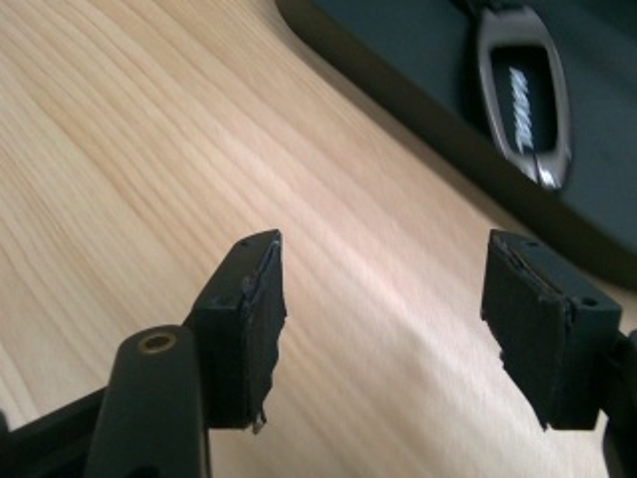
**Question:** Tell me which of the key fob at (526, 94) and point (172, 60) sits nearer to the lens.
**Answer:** the key fob at (526, 94)

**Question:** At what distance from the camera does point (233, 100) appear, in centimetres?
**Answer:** It's 20.1 centimetres away.

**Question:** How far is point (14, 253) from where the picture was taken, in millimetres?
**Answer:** Its depth is about 182 millimetres.

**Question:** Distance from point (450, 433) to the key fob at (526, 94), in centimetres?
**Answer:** Close to 13.4 centimetres.

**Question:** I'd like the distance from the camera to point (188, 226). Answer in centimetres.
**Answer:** Close to 18.0 centimetres.

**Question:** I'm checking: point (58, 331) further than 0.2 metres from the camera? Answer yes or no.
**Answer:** no

